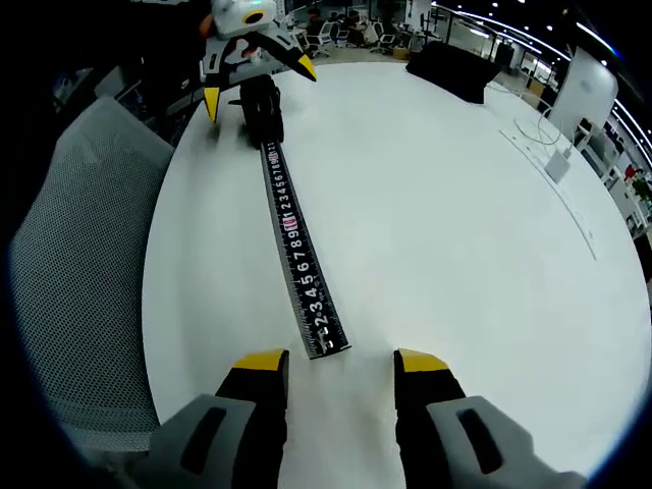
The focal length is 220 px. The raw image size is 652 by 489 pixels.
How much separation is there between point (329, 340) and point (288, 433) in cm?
7.8

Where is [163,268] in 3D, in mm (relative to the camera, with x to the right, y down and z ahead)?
(-173, 18, 168)

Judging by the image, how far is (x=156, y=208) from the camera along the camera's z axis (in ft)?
0.687

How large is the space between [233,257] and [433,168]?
22.6cm

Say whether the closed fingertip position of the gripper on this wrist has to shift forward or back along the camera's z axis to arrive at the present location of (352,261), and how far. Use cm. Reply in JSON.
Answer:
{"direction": "forward", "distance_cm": 4.0}

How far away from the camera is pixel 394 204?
0.627 feet

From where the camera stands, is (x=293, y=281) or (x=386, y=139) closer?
(x=293, y=281)

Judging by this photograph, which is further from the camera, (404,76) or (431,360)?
(404,76)

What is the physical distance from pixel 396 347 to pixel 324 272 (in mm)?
77

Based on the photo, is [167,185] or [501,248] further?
[167,185]

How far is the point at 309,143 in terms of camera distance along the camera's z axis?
0.241 metres

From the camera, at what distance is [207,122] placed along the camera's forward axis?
1.025ft

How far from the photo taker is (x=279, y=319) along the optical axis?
0.479ft

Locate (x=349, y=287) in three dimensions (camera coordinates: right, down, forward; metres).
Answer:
(0.011, 0.027, 0.156)

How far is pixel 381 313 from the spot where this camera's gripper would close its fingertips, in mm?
40

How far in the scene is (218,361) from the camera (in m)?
0.130

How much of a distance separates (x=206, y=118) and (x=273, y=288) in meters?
0.408

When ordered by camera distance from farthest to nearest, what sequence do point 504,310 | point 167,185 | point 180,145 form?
point 180,145
point 167,185
point 504,310

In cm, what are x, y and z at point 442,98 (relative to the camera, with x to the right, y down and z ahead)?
(22.8, -32.3, 33.2)

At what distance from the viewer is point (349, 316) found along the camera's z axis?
14.6cm

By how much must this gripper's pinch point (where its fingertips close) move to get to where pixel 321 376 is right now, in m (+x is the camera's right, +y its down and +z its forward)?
(-0.013, 0.022, 0.001)

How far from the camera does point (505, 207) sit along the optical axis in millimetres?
190

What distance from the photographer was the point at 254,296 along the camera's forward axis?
154 mm

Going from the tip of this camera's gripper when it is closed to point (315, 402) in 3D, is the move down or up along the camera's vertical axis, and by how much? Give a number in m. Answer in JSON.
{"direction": "down", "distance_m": 0.040}

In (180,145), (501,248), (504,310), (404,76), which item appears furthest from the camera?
(404,76)

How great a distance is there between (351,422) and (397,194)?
19.6 centimetres

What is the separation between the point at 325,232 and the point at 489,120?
433 millimetres
